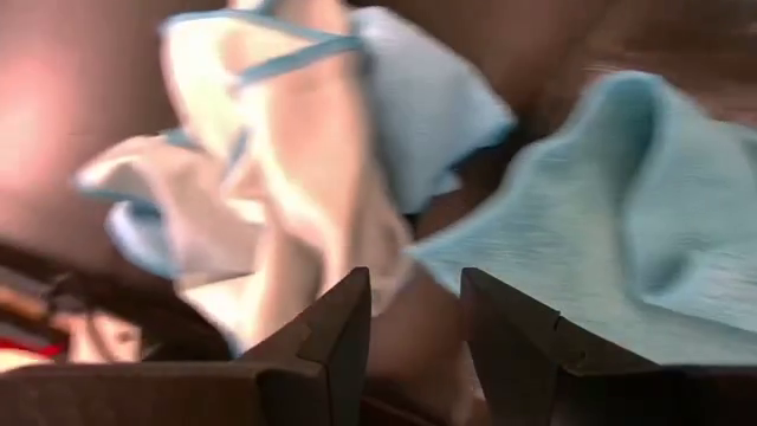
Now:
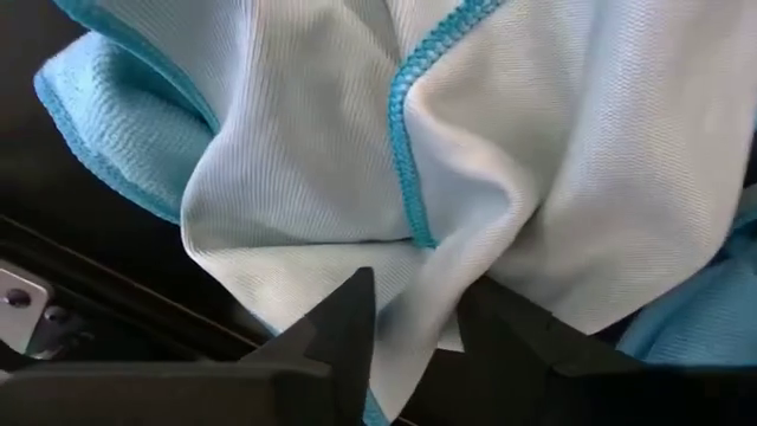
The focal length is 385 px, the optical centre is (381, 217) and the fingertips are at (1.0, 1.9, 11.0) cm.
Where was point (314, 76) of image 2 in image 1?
[189, 190]
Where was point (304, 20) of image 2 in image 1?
[179, 172]
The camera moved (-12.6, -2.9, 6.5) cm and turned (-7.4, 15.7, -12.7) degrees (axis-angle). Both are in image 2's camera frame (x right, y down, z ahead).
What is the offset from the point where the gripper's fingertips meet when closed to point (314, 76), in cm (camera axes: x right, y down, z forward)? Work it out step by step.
In image 1: (189, 190)
Lens distortion: small
Corrected for the turn = (189, 190) rotated by (7.4, -15.7, 12.7) degrees = (45, 63)
Shift in x = 45 - 314 = -269 px
Pixels from centre = 45 - 381 = -336 px
Depth = (focal length × move right - pixels from centre × move ahead) / shift = (385 × (-12.6) - (-336) × 6.5) / (-269) = (-4851 - (-2184)) / (-269) = -2667 / (-269) = 9.9 cm
Right of the camera = (x - centre x) × depth / focal length = (314 - 381) × 9.9 / 385 = -1.7 cm
Down from the camera = (y - centre y) × depth / focal length = (76 - 217) × 9.9 / 385 = -3.6 cm
Offset = (right, down, depth) - fingertips = (-1.7, -3.6, 9.9) - (1.0, 1.9, 11.0) = (-2.7, -5.5, -1.1) cm
Between the fingers? no
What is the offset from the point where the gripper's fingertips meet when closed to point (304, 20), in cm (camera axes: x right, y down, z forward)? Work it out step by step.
In image 1: (179, 172)
Lens distortion: small
Corrected for the turn = (179, 172) rotated by (7.4, -15.7, 12.7) degrees = (33, 36)
Shift in x = 33 - 304 = -271 px
Pixels from centre = 33 - 381 = -348 px
Depth = (focal length × move right - pixels from centre × move ahead) / shift = (385 × (-12.6) - (-348) × 6.5) / (-271) = (-4851 - (-2262)) / (-271) = -2589 / (-271) = 9.6 cm
Right of the camera = (x - centre x) × depth / focal length = (304 - 381) × 9.6 / 385 = -1.9 cm
Down from the camera = (y - centre y) × depth / focal length = (20 - 217) × 9.6 / 385 = -4.9 cm
Offset = (right, down, depth) - fingertips = (-1.9, -4.9, 9.6) - (1.0, 1.9, 11.0) = (-2.9, -6.8, -1.4) cm
Between the fingers? no
